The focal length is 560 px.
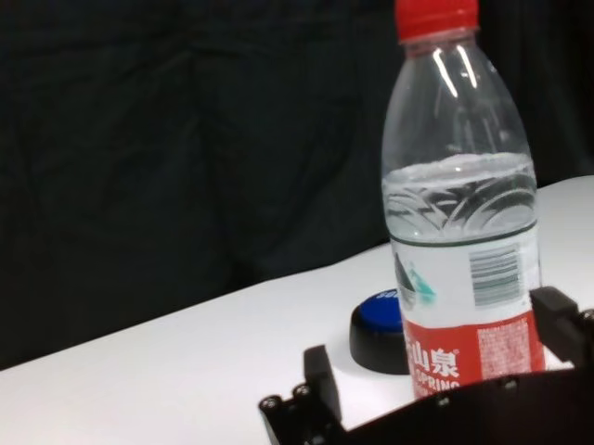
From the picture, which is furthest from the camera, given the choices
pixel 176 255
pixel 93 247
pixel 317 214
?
pixel 317 214

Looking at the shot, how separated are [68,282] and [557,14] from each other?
0.694 metres

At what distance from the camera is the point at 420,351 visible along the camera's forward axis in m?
0.252

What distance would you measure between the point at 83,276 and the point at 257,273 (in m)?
0.183

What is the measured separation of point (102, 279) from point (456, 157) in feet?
1.344

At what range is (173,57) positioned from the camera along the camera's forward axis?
53.3 centimetres

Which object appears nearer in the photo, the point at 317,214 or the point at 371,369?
the point at 371,369

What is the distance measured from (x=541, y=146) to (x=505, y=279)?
25.60 inches

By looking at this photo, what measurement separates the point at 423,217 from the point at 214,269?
1.329 ft

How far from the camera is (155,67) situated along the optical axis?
20.61 inches

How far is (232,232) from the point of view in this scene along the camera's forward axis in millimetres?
612

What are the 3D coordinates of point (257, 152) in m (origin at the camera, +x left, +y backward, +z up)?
(0.048, -0.586, 0.085)

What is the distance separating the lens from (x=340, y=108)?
0.609m

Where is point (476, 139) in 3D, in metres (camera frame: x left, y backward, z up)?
(-0.068, -0.220, 0.037)

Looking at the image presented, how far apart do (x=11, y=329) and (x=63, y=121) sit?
192mm

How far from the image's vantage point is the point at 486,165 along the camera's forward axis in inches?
8.64

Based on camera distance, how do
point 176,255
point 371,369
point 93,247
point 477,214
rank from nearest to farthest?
point 477,214, point 371,369, point 93,247, point 176,255

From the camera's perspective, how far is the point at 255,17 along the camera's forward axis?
551 mm

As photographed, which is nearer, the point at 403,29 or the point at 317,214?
the point at 403,29

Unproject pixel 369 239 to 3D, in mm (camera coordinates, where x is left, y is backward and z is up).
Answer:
(-79, -658, -8)

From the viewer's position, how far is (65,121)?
483mm

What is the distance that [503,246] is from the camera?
0.743 ft
